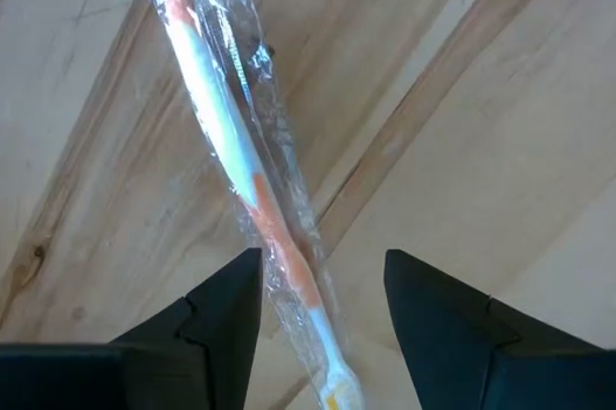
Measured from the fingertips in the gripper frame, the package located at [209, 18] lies 1.3 inches to the left, 2.7 inches up and 1.1 inches forward.
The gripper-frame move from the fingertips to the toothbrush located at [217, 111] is 1.2 inches to the left, 1.7 inches up and 0.9 inches forward.
